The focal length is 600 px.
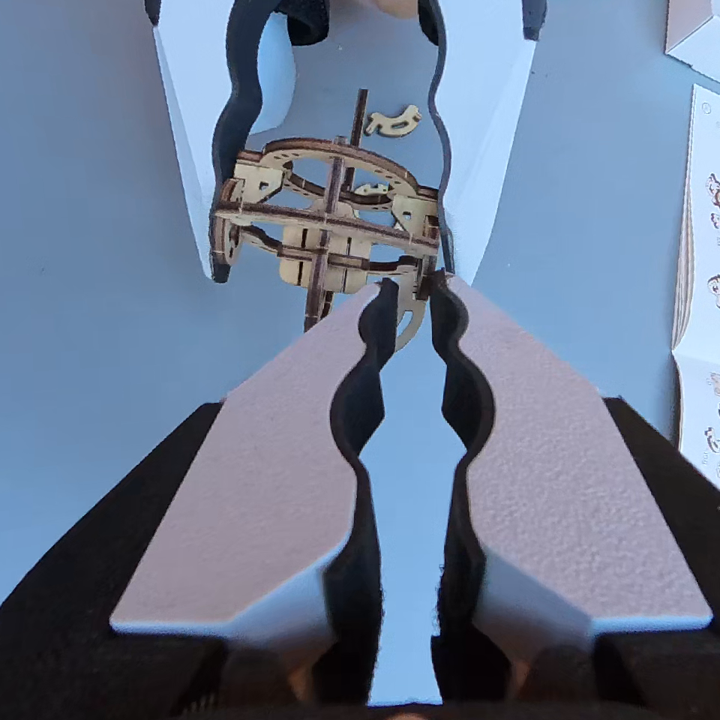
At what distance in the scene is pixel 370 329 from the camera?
117 millimetres

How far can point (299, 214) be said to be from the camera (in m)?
0.137

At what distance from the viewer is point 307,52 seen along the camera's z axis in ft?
0.822

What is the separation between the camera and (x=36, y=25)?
0.731ft

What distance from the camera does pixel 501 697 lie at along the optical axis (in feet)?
0.769

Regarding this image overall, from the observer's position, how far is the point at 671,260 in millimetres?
292

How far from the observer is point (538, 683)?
5.8 cm

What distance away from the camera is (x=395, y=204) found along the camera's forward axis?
0.498ft
